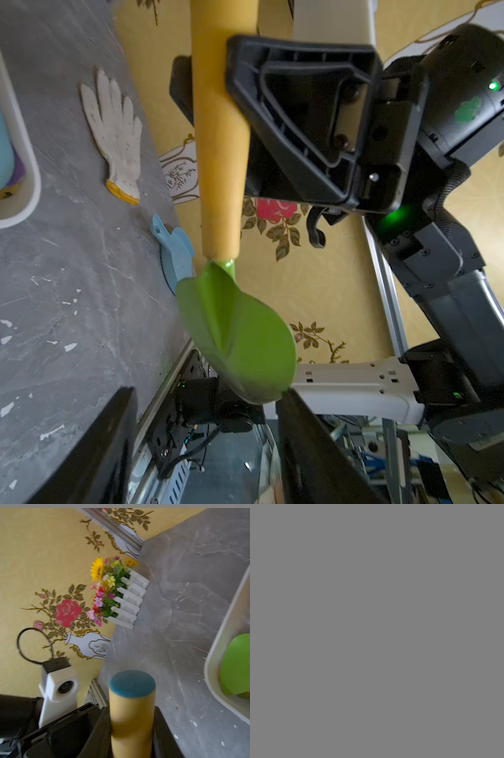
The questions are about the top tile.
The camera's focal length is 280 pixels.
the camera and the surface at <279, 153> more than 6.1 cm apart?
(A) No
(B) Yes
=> B
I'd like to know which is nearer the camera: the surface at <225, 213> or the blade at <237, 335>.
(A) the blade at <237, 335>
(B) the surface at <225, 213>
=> B
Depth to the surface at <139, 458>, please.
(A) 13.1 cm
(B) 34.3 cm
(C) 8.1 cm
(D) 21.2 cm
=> B
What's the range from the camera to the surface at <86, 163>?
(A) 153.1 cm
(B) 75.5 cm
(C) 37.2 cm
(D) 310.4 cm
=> C
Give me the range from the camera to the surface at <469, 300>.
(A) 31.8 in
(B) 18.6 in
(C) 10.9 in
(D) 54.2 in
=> C
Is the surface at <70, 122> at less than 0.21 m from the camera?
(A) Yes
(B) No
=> B
